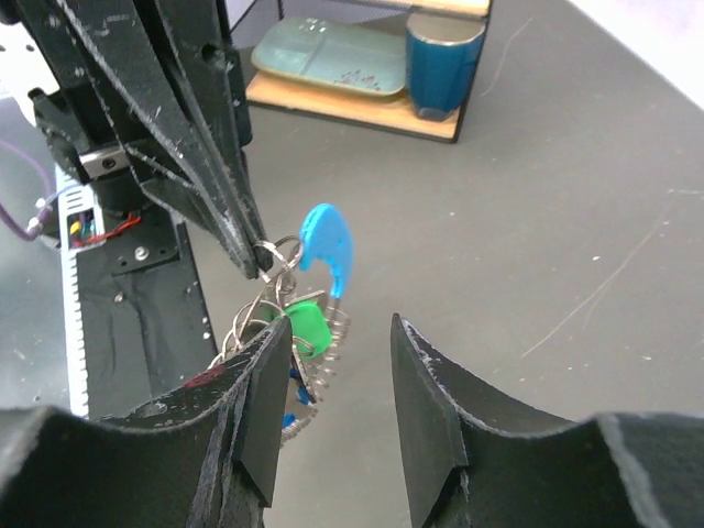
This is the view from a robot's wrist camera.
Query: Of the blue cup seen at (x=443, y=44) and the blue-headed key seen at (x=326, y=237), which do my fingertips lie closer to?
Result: the blue-headed key
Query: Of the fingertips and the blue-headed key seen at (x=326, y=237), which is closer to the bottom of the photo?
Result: the fingertips
